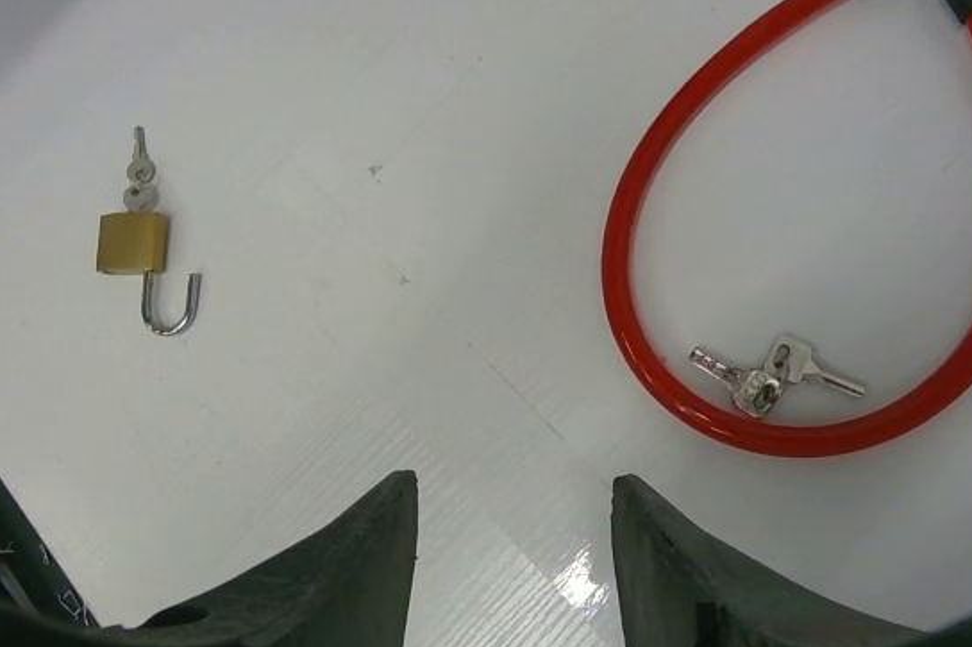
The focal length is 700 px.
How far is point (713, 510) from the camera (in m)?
0.292
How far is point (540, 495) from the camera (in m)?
0.310
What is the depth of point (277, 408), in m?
0.346
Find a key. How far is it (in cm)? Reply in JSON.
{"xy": [790, 361], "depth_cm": 28.9}
